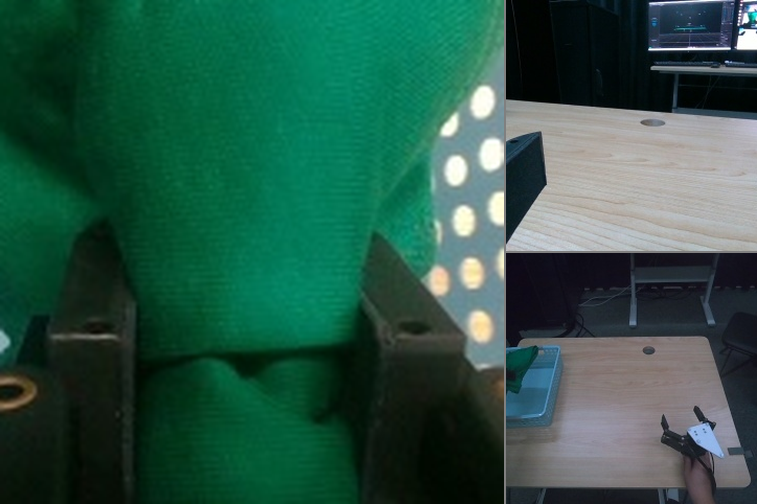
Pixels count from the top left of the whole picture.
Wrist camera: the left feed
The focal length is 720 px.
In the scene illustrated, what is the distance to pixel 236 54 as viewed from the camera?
7.9 cm

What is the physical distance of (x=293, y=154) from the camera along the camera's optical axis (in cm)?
8.1

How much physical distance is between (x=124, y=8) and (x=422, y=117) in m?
0.039

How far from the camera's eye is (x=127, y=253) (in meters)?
0.082

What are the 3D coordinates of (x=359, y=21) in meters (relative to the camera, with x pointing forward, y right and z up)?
(0.082, 0.012, 0.026)

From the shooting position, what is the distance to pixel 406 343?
78mm

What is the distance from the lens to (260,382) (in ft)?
0.276

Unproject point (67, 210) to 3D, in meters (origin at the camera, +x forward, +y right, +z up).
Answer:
(0.097, -0.025, 0.006)

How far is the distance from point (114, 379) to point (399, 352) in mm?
30

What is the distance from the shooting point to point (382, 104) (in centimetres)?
8.5

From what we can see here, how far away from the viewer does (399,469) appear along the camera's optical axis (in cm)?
8.2

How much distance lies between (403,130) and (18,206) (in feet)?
0.170

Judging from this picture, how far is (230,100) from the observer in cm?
7.9

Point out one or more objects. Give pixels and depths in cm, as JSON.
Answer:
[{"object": "bunched green fabric cloth", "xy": [230, 100], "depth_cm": 7.9}]
